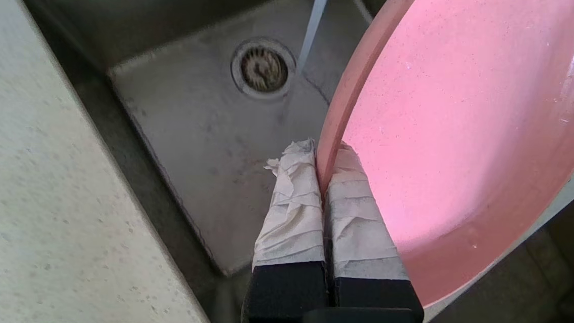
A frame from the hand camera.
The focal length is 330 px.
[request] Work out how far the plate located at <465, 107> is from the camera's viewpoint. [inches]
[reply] Roughly 6.5 inches.
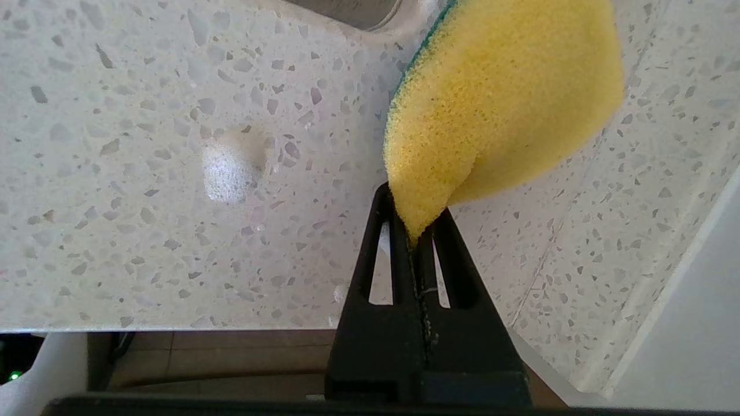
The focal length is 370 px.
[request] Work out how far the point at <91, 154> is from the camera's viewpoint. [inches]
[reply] Roughly 3.6 inches.
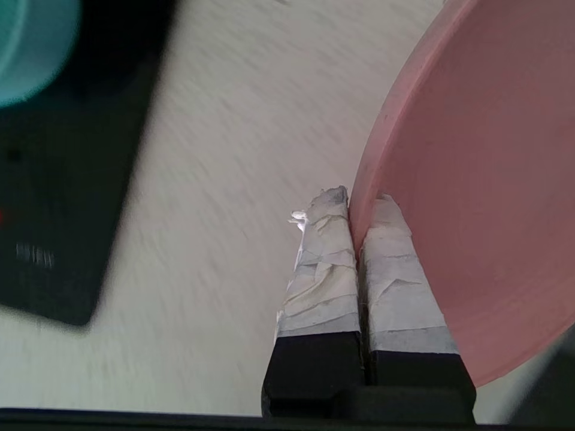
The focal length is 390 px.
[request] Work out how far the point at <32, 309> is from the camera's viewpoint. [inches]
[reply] Roughly 8.8 inches.
